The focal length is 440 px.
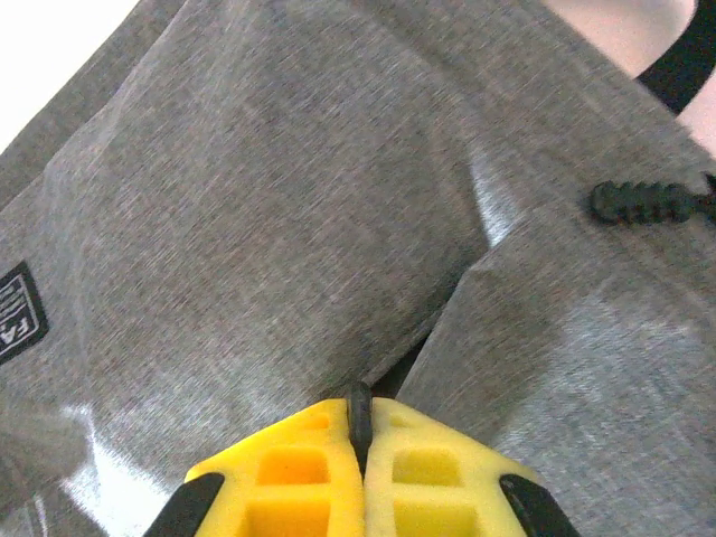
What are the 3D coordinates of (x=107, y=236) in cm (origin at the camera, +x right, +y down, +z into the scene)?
(-8.2, -1.1, 14.5)

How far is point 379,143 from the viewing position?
13.6cm

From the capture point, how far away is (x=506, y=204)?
0.13 metres

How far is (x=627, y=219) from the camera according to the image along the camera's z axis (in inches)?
4.77

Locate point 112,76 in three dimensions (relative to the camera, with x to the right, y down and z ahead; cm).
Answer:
(-8.7, -6.9, 15.6)

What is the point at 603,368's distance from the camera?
12.0 centimetres

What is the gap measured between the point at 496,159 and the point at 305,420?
95mm

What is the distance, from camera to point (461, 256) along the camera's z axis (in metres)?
0.13

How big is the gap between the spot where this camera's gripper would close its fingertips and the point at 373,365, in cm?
3.8

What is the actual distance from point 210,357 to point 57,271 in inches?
2.62

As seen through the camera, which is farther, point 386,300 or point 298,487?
point 386,300

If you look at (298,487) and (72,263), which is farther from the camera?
(72,263)

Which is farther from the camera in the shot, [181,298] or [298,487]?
[181,298]

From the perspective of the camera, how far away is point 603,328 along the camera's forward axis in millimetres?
120

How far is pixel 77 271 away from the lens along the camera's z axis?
0.15 m

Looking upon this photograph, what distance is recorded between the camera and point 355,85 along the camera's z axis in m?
0.14

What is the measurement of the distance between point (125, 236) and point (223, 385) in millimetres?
59

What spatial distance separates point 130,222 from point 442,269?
102mm

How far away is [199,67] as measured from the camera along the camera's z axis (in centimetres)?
14.3

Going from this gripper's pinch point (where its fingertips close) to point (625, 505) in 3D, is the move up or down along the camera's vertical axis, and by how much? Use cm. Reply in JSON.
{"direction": "down", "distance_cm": 2.8}

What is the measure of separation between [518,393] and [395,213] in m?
0.06

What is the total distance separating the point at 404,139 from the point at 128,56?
0.10 metres

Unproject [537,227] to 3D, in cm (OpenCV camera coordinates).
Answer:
(5.2, -1.2, 12.6)

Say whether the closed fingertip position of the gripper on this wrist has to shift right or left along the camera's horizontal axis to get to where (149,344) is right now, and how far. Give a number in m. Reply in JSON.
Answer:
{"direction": "left", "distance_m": 0.067}

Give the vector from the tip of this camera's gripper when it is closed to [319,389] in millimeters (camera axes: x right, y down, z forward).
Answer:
(-12, 2, 35)
